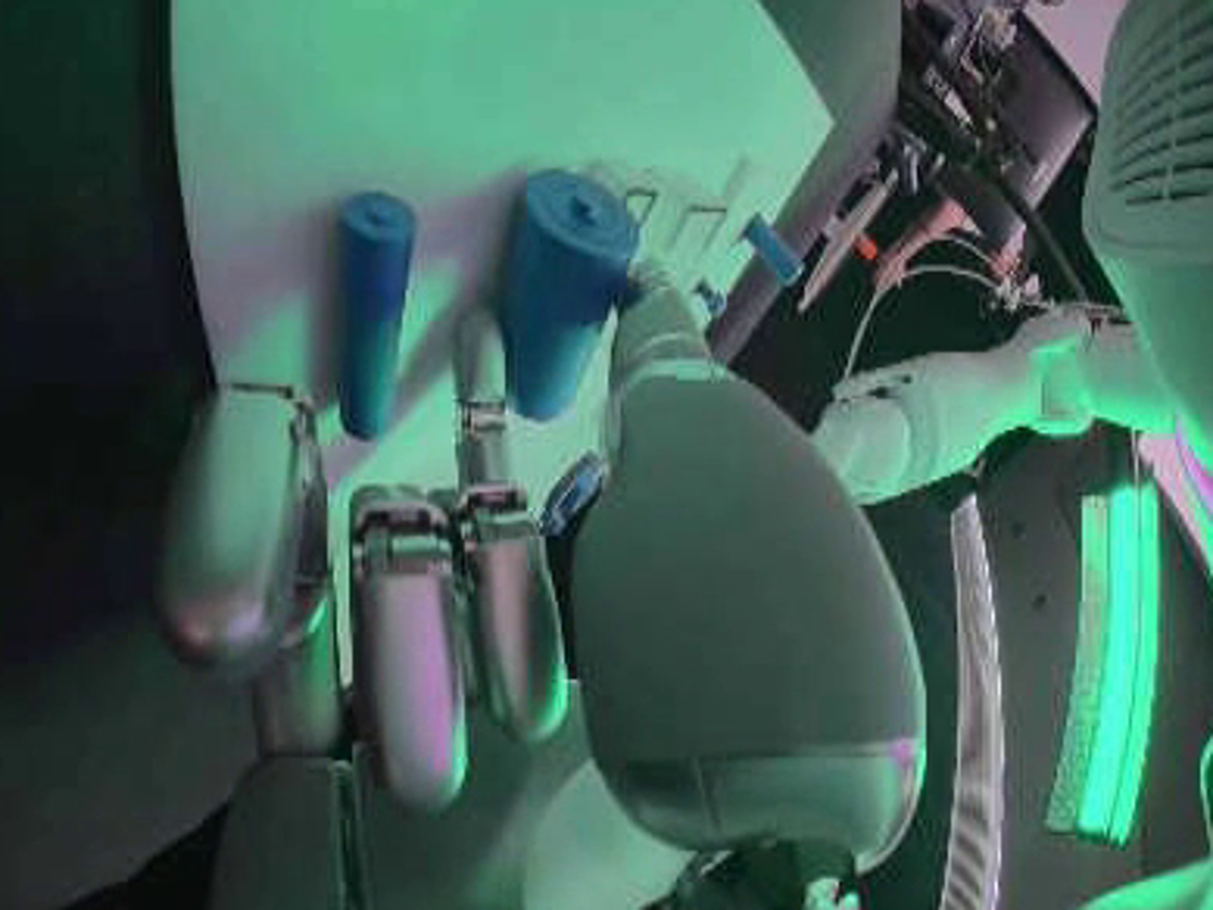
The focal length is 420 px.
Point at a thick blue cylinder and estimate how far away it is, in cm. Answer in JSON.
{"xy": [569, 288], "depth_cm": 11.2}
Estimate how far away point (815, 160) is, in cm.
30.1
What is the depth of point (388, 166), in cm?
7.5
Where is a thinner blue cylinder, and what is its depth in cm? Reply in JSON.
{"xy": [375, 306], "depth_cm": 7.7}
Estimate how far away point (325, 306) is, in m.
0.085
